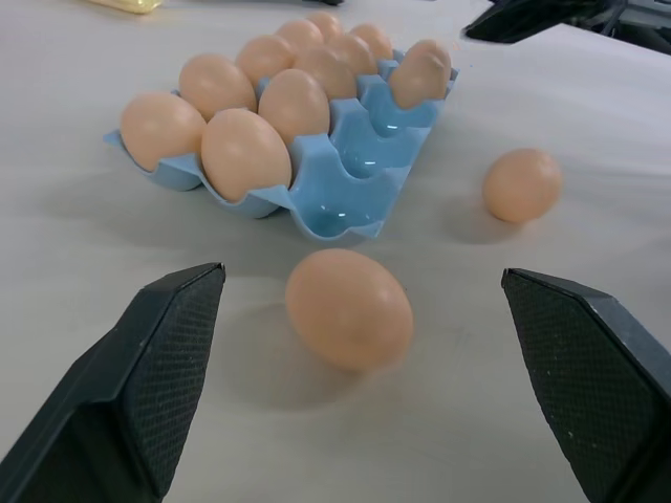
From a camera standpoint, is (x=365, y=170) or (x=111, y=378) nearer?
(x=111, y=378)

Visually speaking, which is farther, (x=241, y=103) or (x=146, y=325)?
(x=241, y=103)

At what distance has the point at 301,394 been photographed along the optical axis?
0.141 m

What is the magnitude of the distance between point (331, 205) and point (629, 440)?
15.7 centimetres

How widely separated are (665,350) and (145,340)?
0.081m

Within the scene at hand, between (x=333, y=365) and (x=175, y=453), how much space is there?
8.4cm

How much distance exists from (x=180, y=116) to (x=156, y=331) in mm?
153

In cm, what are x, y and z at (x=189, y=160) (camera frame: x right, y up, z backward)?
(-6.6, 4.2, -18.7)

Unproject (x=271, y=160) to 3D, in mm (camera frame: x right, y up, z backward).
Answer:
(-29, 42, -186)

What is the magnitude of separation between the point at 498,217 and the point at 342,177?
0.094 m

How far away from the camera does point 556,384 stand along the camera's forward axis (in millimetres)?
79

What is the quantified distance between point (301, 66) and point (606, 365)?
237 millimetres

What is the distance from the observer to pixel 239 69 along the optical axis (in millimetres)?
232

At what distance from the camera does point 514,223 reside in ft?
0.751

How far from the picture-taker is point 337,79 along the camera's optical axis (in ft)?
0.813

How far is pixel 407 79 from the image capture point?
270 mm

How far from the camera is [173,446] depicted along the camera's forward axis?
0.233ft

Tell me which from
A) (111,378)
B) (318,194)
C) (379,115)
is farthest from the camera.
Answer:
(379,115)

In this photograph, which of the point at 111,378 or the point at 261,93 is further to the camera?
the point at 261,93

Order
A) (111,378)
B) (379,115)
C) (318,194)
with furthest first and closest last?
(379,115)
(318,194)
(111,378)

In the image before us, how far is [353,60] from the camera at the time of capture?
0.271 m

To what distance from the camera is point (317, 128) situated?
21.7cm

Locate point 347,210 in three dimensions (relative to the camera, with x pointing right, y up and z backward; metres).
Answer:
(0.006, 0.021, -0.202)
